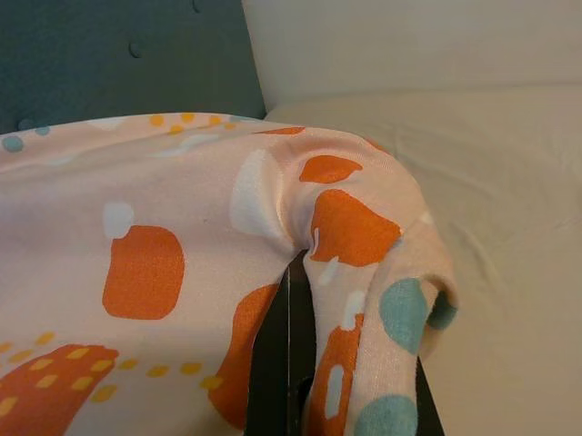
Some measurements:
Prompt: Where along the depth axis is the spot at (167, 31), counting from the camera? Give it in cm.
Response: about 60.2 cm

Prompt: Where along the depth axis is the spot at (344, 351), counting from the camera? Give it in cm.
Response: about 6.4 cm

Prompt: Where along the depth axis is the spot at (238, 169), counting from the camera? Give it in cm.
Response: about 11.9 cm

